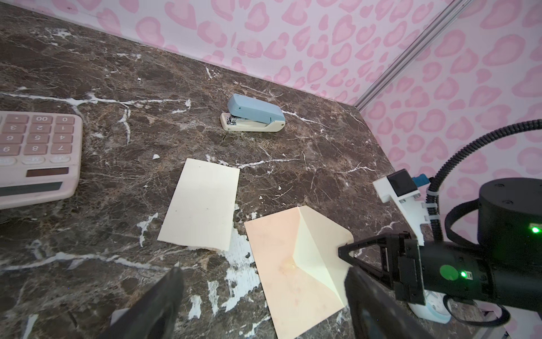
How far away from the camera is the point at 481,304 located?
516mm

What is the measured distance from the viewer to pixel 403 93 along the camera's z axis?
0.706 metres

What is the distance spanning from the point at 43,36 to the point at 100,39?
0.080 m

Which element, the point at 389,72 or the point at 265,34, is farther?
the point at 389,72

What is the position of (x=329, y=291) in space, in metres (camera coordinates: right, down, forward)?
(0.113, 0.194, 0.323)

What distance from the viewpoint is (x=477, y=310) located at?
1.566ft

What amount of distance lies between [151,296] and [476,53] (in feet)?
2.923

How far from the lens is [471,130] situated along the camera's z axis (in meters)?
0.557

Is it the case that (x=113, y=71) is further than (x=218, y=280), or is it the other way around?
(x=113, y=71)

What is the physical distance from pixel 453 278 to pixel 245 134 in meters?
0.380

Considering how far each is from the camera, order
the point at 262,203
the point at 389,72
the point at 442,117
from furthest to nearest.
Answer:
the point at 389,72 > the point at 442,117 > the point at 262,203

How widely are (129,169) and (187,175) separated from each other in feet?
0.261

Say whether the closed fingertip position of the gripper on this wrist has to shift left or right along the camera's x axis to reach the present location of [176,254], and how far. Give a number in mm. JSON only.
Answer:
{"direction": "left", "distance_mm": 115}

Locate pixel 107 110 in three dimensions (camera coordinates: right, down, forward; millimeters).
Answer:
(-257, -90, 312)

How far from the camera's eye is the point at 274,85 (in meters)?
0.595

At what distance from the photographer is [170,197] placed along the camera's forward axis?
11.35 inches

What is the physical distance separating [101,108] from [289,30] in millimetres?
479

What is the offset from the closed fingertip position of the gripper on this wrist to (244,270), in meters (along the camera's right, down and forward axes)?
(-0.027, 0.090, 0.187)

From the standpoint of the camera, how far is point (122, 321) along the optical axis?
6.2 cm

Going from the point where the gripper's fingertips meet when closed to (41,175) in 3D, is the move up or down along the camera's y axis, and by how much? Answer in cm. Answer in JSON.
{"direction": "up", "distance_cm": 4.4}

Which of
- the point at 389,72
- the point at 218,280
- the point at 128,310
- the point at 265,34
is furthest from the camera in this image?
the point at 389,72

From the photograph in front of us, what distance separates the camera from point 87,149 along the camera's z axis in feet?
0.884

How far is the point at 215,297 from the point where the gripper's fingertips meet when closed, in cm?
19.8

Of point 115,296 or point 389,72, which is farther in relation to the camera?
point 389,72

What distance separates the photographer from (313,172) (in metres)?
0.463

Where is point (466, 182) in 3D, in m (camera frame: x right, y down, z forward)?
(0.602, 0.036, 0.561)

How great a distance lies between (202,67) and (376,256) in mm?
588
